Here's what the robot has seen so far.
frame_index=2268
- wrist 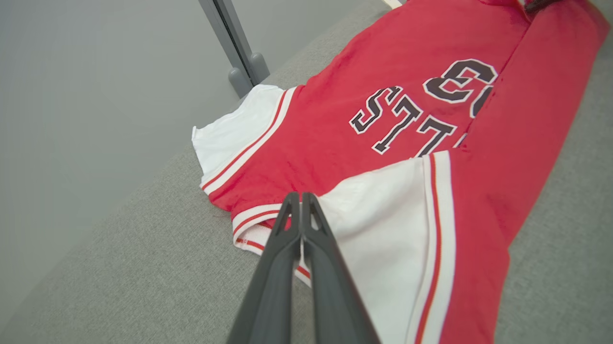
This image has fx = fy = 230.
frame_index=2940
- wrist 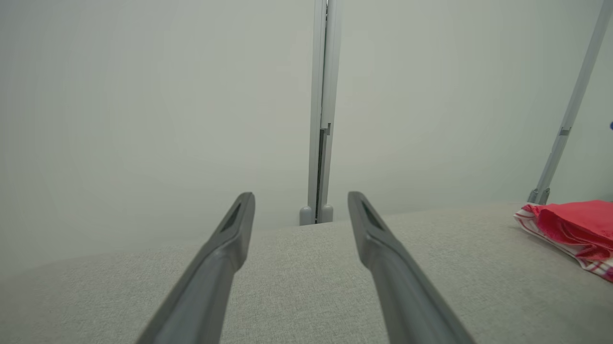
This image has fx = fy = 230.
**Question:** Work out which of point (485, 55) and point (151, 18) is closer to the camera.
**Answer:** point (151, 18)

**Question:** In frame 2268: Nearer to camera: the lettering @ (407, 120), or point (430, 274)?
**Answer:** point (430, 274)

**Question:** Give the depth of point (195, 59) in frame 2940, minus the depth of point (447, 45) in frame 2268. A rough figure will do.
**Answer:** 11 inches

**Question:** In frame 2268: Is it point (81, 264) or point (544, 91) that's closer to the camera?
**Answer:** point (544, 91)

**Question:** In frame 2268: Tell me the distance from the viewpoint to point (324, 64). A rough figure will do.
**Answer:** 12 inches

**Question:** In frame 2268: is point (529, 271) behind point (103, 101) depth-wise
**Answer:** no

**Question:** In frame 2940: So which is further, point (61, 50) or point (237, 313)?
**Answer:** point (61, 50)

